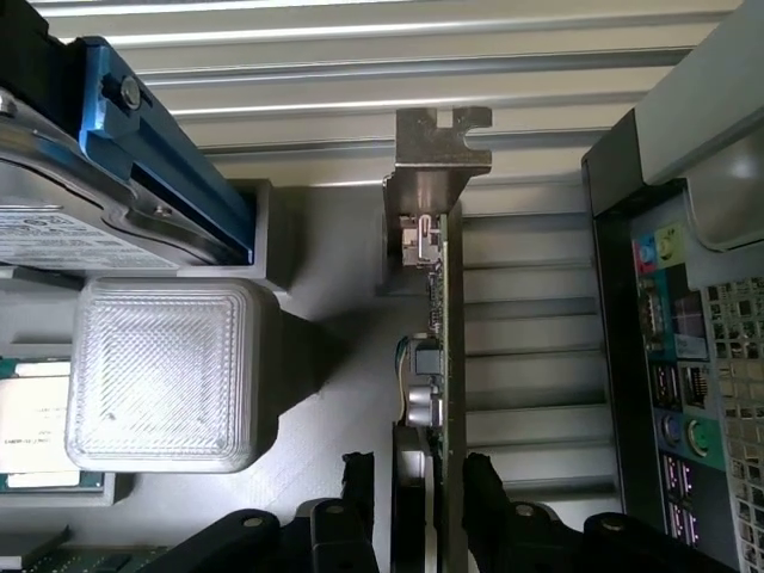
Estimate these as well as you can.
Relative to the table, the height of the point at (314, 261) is 0.0 cm.
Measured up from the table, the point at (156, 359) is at 14.3 cm.
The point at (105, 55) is 13.3 cm above the table.
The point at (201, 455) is 14.2 cm above the table.
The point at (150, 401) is 14.3 cm above the table.
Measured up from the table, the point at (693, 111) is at 8.2 cm.
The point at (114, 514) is 0.0 cm above the table.
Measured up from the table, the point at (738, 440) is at 5.8 cm.
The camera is 21.0 cm above the table.
